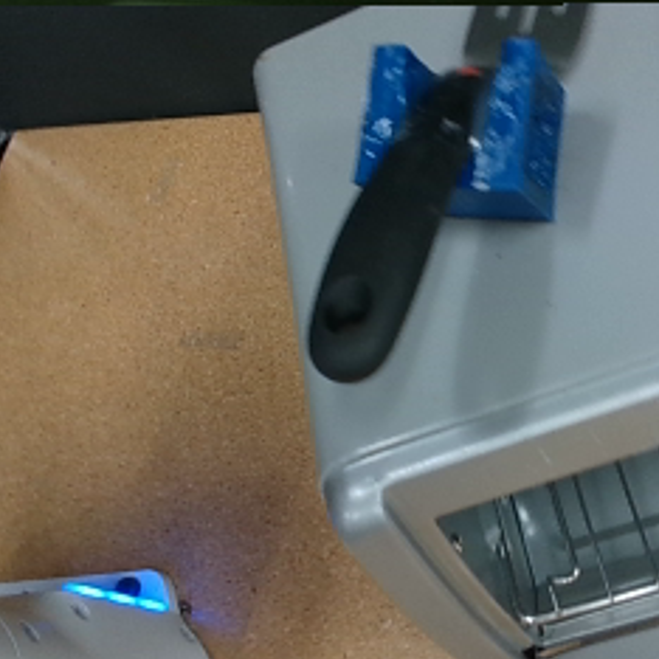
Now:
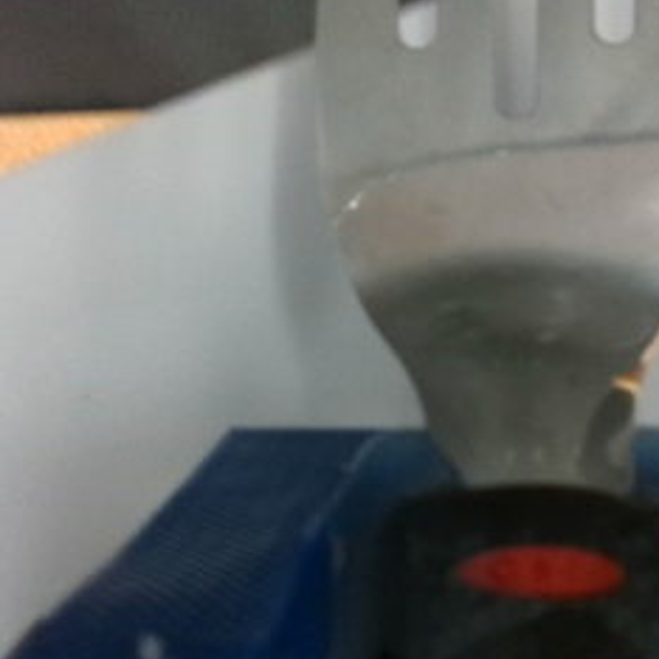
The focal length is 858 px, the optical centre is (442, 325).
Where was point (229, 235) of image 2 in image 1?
[424, 40]
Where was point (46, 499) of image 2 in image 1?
[343, 140]
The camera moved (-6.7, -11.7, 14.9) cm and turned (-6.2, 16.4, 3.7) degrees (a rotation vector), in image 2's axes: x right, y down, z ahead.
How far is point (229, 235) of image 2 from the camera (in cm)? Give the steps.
Same point in image 1: (424, 40)
Lens distortion: small
With the camera's turn undone = (424, 40) rotated by (6.2, -16.4, -3.7) degrees = (139, -76)
Parallax in y = -76 - 235 = -311 px
Pixels from centre = -76 - 325 = -401 px
Depth = (focal length · move down - pixels from centre · move ahead) / parallax = (858 · (-11.7) - (-401) · 14.9) / (-311) = (-10038.6 - (-5974.9)) / (-311) = -4063.7 / (-311) = 13.1 cm
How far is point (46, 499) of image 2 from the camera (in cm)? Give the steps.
Same point in image 1: (343, 140)
Lens distortion: small
With the camera's turn undone = (343, 140) rotated by (6.2, -16.4, -3.7) degrees = (54, 36)
Parallax in y = 36 - 499 = -463 px
Pixels from centre = 36 - 325 = -289 px
Depth = (focal length · move down - pixels from centre · move ahead) / parallax = (858 · (-11.7) - (-289) · 14.9) / (-463) = (-10038.6 - (-4306.1)) / (-463) = -5732.5 / (-463) = 12.4 cm
